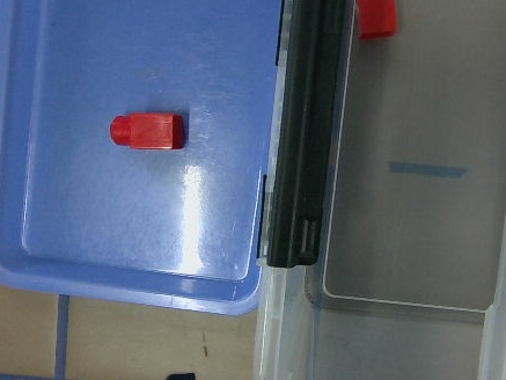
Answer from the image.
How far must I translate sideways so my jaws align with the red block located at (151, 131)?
Approximately 16.1 centimetres left.
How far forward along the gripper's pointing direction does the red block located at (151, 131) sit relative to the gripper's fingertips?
It's 31.2 centimetres.
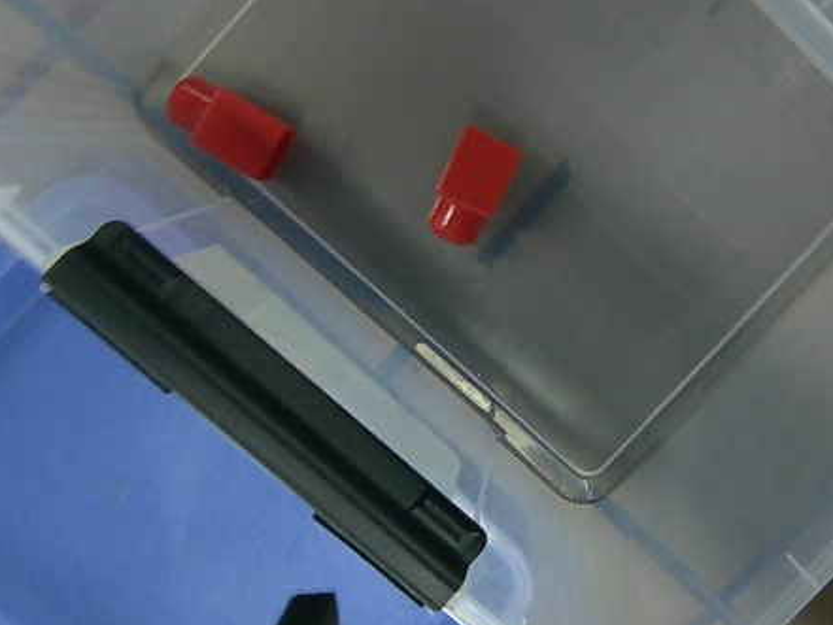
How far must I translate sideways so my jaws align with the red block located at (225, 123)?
Approximately 16.6 centimetres left.
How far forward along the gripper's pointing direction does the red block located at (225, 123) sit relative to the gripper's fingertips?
It's 27.4 centimetres.
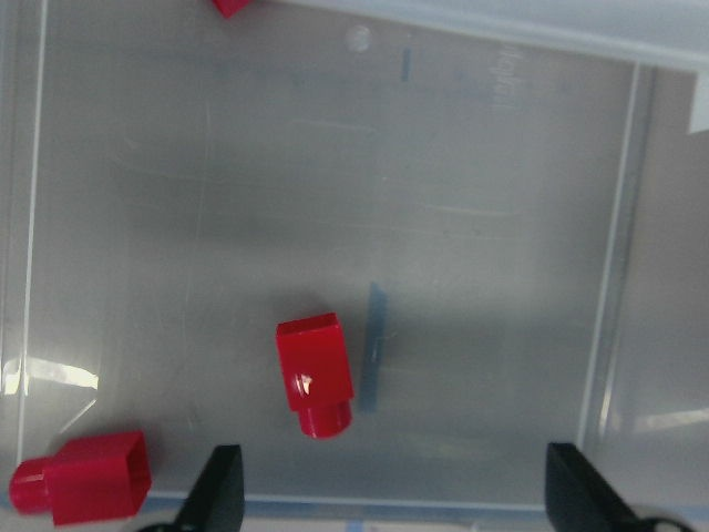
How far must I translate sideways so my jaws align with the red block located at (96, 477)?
Approximately 13.2 centimetres left.
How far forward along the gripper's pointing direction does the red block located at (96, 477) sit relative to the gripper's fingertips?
It's 7.1 centimetres.
